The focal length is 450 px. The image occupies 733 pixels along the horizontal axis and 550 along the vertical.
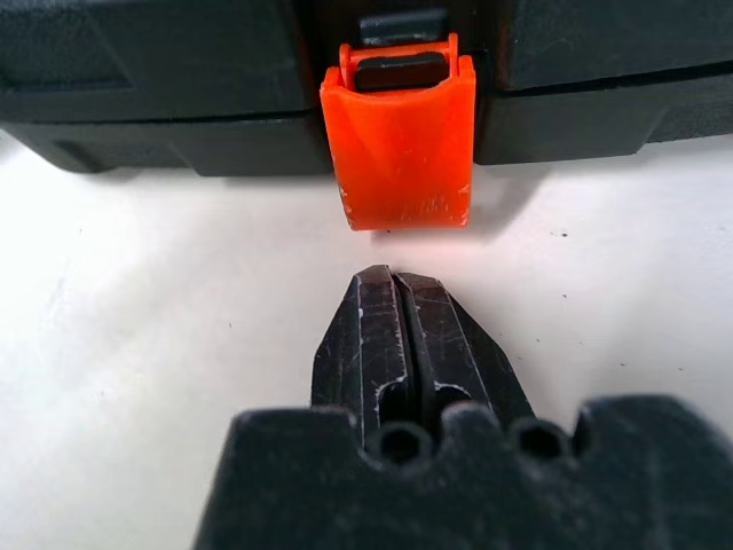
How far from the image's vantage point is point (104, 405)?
101 mm

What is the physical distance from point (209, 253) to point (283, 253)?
0.020 metres

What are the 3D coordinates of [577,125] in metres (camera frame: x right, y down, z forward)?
(0.042, -0.029, 0.089)

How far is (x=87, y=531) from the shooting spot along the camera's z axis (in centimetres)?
9.0

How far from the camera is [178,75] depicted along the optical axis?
0.082 m

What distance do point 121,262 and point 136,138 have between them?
3.3 centimetres

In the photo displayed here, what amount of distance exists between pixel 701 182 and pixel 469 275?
0.193 ft

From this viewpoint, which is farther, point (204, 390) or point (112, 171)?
point (112, 171)

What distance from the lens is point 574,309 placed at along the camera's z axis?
0.315ft

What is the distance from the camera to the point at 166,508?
3.51 inches

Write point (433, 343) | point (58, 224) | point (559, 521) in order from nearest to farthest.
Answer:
1. point (559, 521)
2. point (433, 343)
3. point (58, 224)

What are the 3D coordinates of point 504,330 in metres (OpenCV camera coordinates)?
(0.030, 0.013, 0.096)

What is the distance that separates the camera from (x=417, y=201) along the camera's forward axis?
0.295ft

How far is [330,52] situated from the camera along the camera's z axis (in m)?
0.087

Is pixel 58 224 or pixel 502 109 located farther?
pixel 58 224

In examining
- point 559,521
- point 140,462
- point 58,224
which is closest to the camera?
point 559,521

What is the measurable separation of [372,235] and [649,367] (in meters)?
0.065

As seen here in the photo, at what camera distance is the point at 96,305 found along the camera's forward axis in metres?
0.113

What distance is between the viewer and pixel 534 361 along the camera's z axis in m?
0.091

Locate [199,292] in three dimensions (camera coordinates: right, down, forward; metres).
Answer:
(-0.040, 0.005, 0.110)

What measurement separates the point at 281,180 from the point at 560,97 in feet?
0.228

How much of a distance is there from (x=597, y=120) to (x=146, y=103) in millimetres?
89
